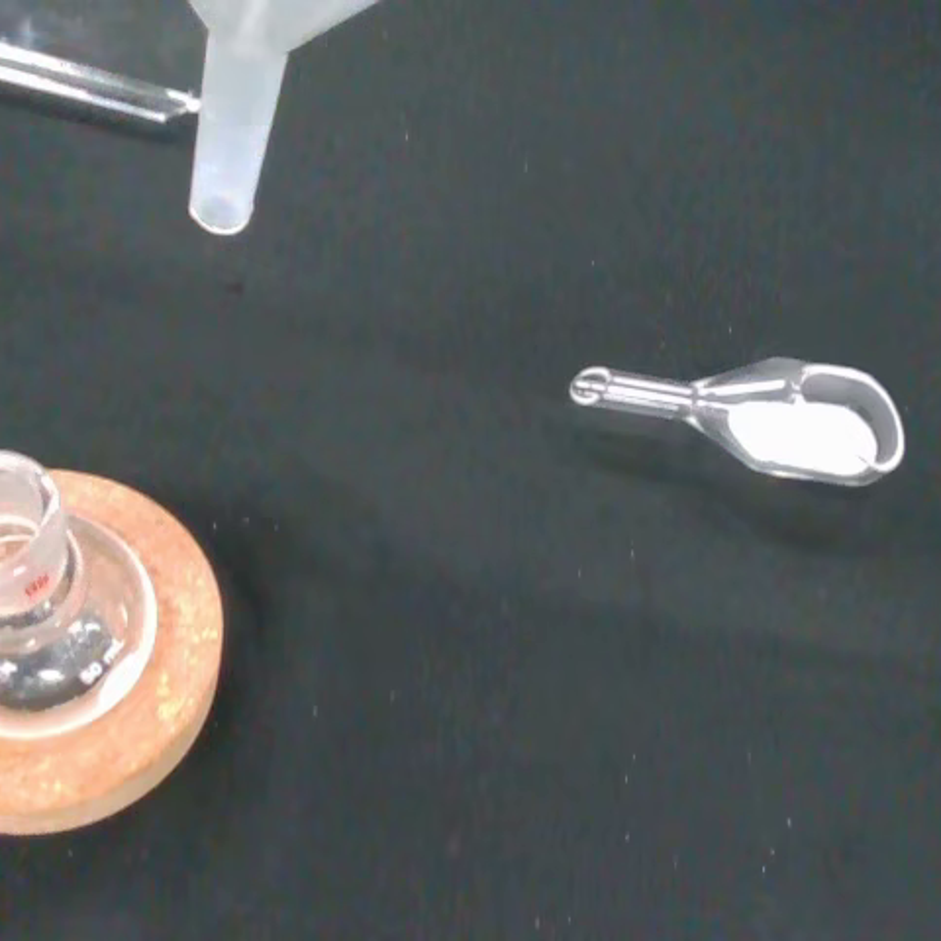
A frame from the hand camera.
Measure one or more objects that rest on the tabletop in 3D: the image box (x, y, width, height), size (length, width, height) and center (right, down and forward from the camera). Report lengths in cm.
1. glass weighing scoop: [570, 357, 334, 129], [10.6, 3.1, 2.1], [8.4, -1.6, 36.3] cm

